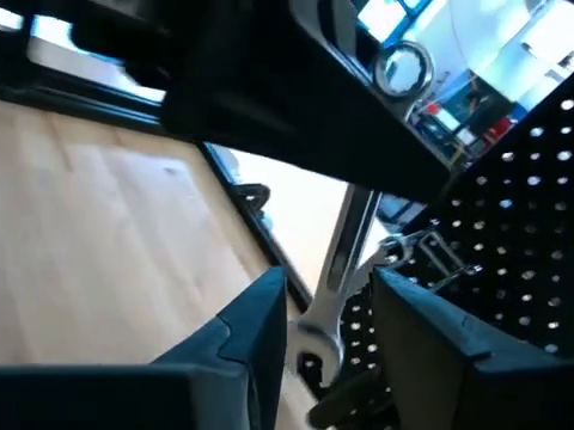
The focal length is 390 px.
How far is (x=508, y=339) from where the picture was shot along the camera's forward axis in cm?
6.2

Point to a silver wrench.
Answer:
[344, 265]

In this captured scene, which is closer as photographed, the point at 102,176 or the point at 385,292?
the point at 385,292

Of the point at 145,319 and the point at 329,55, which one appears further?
the point at 145,319

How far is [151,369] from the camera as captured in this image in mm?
36

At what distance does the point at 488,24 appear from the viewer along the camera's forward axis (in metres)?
3.136

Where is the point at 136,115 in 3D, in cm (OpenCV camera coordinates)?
(-22.8, -15.2, 59.2)

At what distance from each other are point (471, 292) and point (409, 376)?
10.22 inches

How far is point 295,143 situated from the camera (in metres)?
0.109

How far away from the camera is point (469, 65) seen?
3.210m

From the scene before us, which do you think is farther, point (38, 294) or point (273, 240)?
point (273, 240)

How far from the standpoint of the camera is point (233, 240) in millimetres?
548

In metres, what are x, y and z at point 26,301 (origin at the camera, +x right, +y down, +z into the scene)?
(-0.208, 0.069, 0.310)

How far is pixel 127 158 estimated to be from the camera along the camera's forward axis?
1.726 ft

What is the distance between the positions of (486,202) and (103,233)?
36.5cm

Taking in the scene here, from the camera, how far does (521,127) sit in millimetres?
275

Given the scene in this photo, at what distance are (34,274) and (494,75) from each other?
352.3 centimetres

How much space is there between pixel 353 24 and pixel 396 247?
17.1cm
